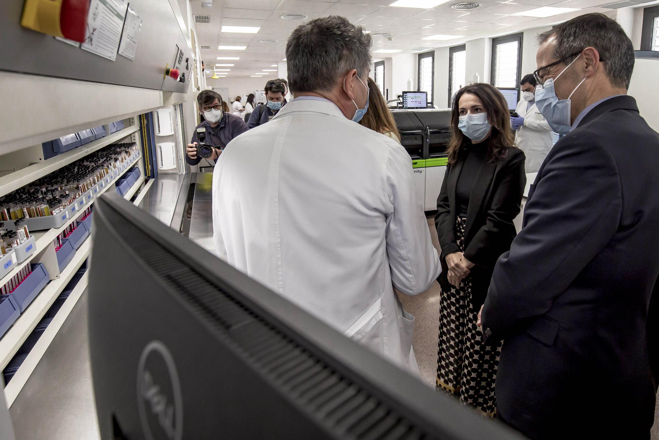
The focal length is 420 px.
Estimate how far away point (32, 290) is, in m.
1.445
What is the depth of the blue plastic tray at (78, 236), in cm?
201.8
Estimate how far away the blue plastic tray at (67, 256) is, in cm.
181.3
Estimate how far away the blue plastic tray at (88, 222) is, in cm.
217.8
